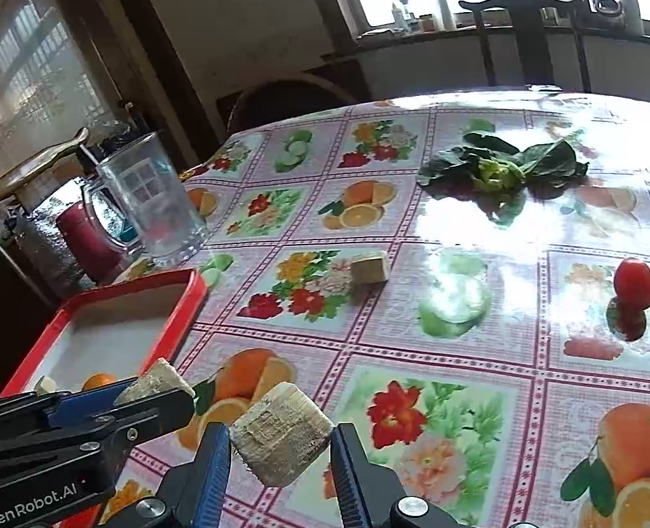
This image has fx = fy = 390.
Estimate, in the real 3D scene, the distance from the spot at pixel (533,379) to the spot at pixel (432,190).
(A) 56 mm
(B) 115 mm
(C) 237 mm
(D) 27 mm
(C)
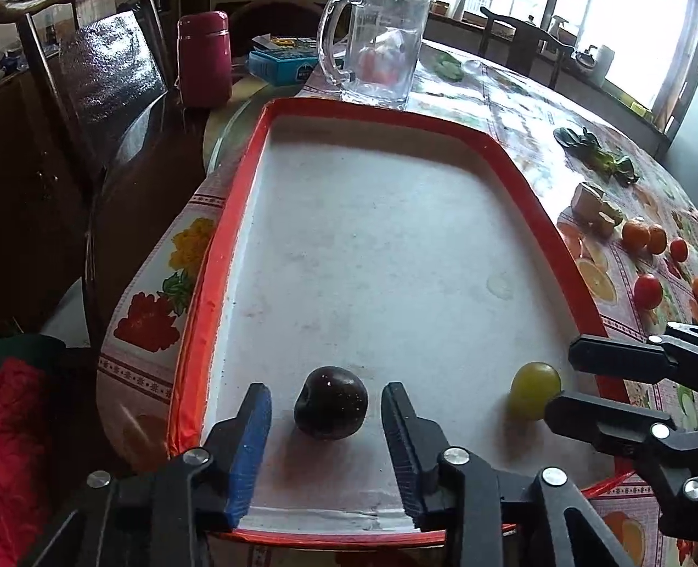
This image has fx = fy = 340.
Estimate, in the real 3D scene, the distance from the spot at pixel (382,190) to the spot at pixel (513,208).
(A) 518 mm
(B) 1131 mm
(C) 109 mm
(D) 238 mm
(C)
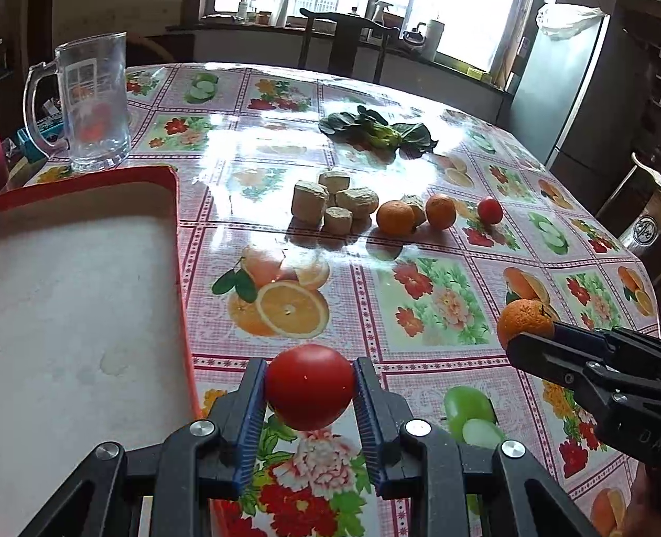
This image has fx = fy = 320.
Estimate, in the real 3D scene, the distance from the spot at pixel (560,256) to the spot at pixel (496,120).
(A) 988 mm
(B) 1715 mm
(B)
